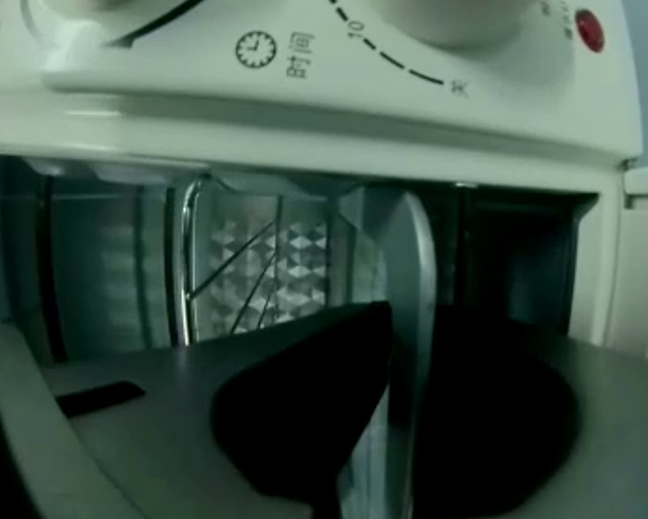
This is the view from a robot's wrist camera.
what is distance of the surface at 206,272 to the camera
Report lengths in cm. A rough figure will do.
29cm.
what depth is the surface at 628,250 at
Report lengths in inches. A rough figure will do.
2in.
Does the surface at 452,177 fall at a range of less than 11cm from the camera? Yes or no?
Yes.
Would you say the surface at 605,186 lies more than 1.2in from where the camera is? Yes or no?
Yes.
